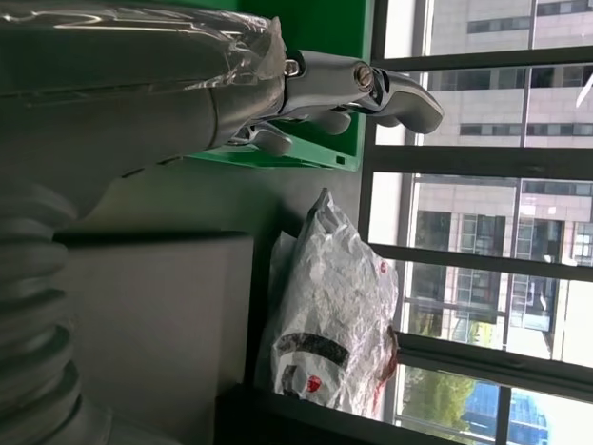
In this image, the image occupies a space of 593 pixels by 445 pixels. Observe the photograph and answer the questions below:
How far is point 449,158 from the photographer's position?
4.873 ft

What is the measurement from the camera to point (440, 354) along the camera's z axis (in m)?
1.472

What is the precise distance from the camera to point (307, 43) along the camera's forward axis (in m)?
0.414

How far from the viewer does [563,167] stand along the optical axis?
1322mm

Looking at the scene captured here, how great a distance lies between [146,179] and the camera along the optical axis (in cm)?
30.1

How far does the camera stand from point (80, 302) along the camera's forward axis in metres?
0.237

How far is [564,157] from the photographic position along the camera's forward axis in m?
1.320

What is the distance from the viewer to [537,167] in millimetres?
1357
